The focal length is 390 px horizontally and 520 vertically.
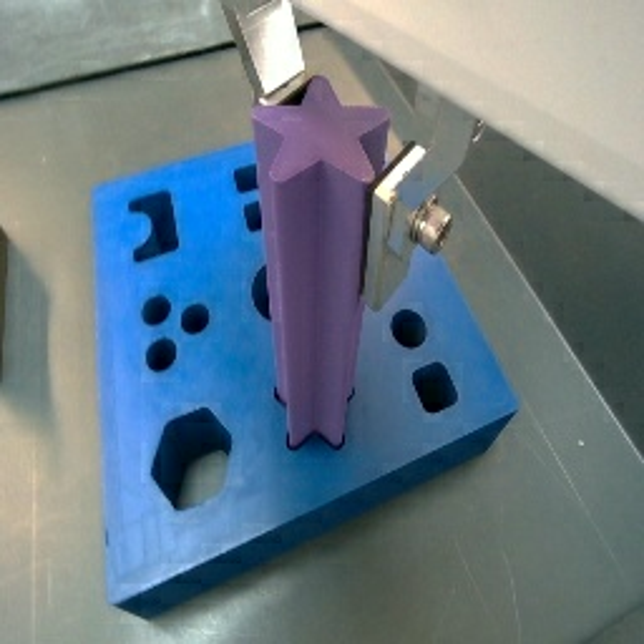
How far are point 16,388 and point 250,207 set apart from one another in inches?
7.68

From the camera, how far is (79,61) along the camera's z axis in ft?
1.447

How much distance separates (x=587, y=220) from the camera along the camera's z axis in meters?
0.276

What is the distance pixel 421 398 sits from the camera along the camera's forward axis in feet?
0.862

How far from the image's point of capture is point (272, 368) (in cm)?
23.4

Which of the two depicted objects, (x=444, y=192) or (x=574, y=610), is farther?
(x=444, y=192)

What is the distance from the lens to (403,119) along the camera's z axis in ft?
1.397

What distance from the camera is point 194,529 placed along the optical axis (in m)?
0.194

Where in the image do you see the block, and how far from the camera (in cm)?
(240, 403), 22.3 cm

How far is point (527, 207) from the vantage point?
319 mm

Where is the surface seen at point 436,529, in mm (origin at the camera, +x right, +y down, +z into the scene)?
(76, 97, 244)

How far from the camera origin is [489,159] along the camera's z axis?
1.138ft

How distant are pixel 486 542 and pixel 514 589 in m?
0.023

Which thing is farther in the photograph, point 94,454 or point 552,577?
point 94,454

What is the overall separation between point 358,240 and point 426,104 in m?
0.035

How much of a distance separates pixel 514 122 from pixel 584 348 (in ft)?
0.925

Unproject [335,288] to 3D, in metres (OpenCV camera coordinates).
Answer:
(0.007, -0.009, 0.137)
